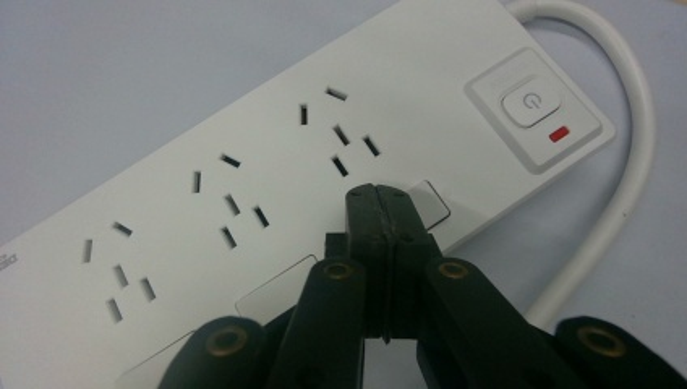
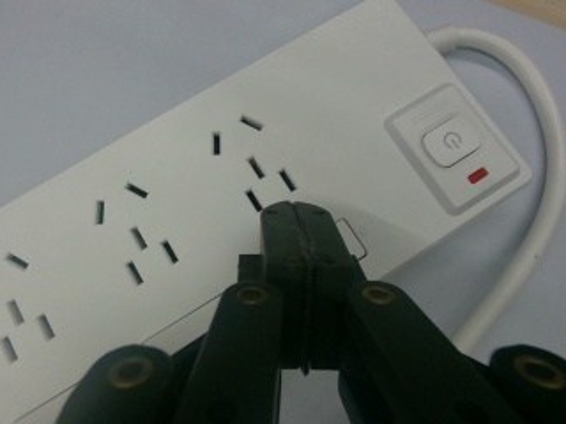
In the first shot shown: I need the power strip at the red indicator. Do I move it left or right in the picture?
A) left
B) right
B)

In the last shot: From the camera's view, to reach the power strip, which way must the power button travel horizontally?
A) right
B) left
B)

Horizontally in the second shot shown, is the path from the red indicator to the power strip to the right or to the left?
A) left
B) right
A)

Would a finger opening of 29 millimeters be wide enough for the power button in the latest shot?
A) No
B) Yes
B)

